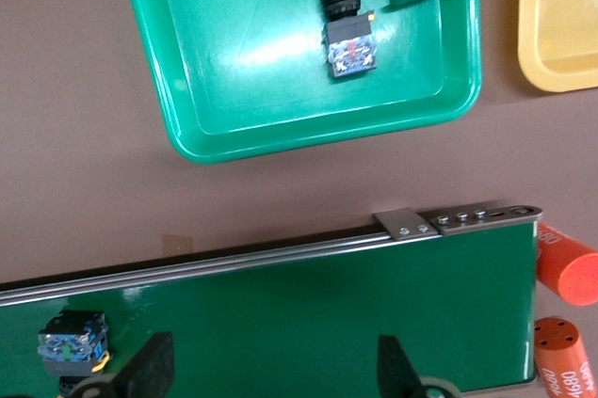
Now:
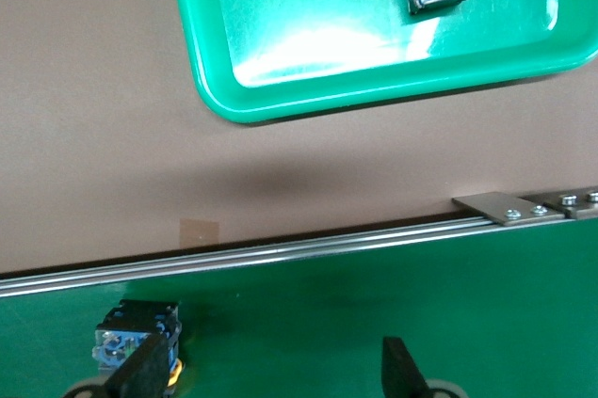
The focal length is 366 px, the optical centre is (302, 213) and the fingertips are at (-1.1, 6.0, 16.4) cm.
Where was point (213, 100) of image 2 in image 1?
[183, 149]
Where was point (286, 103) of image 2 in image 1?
[239, 150]
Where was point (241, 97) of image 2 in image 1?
[205, 145]
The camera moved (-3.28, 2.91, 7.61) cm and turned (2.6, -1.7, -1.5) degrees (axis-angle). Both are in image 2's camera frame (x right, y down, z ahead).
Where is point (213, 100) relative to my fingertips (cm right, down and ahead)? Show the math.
Same point in image 1: (183, 149)
Lens distortion: small
Corrected for the turn = (183, 149) rotated by (-2.6, 1.7, 1.5) degrees = (197, 164)
Shift in y = 164 - 100 = 64 px
Pixels from centre = 164 - 213 = -49 px
Depth = (focal length * move down - pixels from centre * move ahead) / shift = (366 * 2.91 - (-49) * 7.61) / 64 = (1065.06 - (-372.89)) / 64 = 1437.95 / 64 = 22.5 cm
Right of the camera = (x - centre x) * depth / focal length = (213 - 302) * 22.5 / 366 = -5.5 cm
Down from the camera = (y - centre y) * depth / focal length = (100 - 213) * 22.5 / 366 = -6.9 cm
From the fingertips = (right, down, depth) - fingertips = (-5.5, -6.9, 22.5) - (-1.1, 6.0, 16.4) = (-4.4, -12.9, 6.1) cm
Would the fingertips close on that exact spot? no
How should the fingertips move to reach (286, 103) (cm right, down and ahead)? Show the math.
Same point in image 1: (239, 150)
Lens distortion: small
Corrected for the turn = (239, 150) rotated by (-2.6, 1.7, 1.5) degrees = (252, 166)
Shift in y = 166 - 103 = 63 px
Pixels from centre = 166 - 213 = -47 px
Depth = (focal length * move down - pixels from centre * move ahead) / shift = (366 * 2.91 - (-47) * 7.61) / 63 = (1065.06 - (-357.67)) / 63 = 1422.73 / 63 = 22.6 cm
Right of the camera = (x - centre x) * depth / focal length = (286 - 302) * 22.6 / 366 = -1.0 cm
Down from the camera = (y - centre y) * depth / focal length = (103 - 213) * 22.6 / 366 = -6.8 cm
From the fingertips = (right, down, depth) - fingertips = (-1.0, -6.8, 22.6) - (-1.1, 6.0, 16.4) = (0.1, -12.8, 6.2) cm
Would the fingertips close on that exact spot? no
